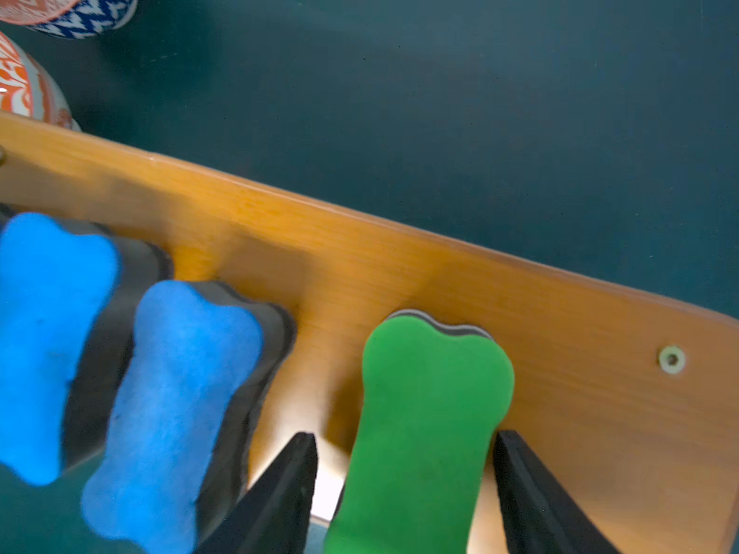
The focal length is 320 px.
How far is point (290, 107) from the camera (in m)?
0.256
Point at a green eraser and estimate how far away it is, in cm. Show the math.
Pixel: (423, 390)
Endpoints: (357, 436), (485, 462)
Span in the image = √((485 − 357)² + (462 − 436)²) = 131 px
Actual span ≈ 3.2 cm
Distance from the camera = focal length × actual span / span in the image = 320 × 3.2 / 131 = 7.8 cm
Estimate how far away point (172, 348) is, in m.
0.084
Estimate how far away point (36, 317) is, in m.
0.089
